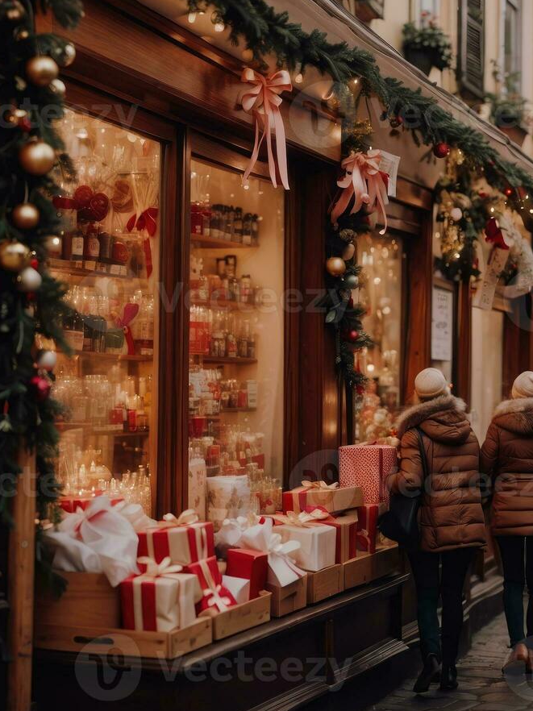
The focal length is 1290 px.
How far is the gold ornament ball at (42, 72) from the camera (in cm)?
487.9
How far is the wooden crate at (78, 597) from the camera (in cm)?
544.5
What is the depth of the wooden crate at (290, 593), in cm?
653.5
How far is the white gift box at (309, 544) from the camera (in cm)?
694.9
